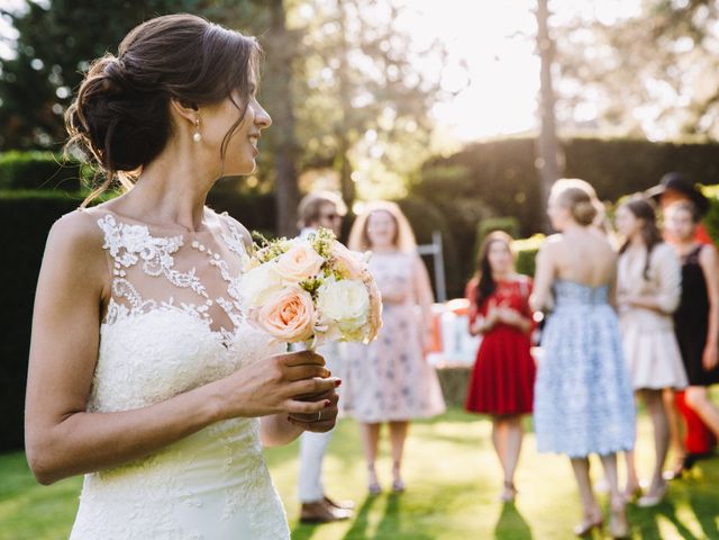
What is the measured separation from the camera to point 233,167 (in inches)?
78.7

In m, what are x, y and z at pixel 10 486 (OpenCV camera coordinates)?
(-3.03, 1.88, 7.25)

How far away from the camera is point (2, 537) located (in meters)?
5.72

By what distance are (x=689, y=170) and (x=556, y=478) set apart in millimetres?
17094

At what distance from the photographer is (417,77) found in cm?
1770

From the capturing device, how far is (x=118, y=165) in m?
2.00

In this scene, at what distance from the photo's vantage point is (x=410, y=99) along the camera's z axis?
1756 centimetres

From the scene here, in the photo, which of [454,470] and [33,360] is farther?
[454,470]

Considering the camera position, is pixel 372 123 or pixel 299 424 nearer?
pixel 299 424

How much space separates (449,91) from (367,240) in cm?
1193

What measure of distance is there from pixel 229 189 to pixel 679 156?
11.7 m

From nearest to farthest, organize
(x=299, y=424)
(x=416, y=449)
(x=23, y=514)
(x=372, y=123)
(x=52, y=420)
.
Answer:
(x=52, y=420)
(x=299, y=424)
(x=23, y=514)
(x=416, y=449)
(x=372, y=123)

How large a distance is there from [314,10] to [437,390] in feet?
43.8

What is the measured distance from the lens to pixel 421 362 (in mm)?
6938

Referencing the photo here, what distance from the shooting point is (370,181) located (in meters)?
23.0

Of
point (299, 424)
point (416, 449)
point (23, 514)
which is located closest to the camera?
point (299, 424)

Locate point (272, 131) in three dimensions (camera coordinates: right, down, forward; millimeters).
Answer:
(-1617, -2576, 15508)

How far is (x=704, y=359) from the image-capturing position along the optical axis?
643cm

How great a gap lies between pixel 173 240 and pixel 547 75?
15226 mm

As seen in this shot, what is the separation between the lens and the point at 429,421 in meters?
9.39

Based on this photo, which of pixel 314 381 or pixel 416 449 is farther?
pixel 416 449

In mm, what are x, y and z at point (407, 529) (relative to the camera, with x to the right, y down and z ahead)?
(313, 1698, 5477)

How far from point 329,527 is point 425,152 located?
15.2 meters
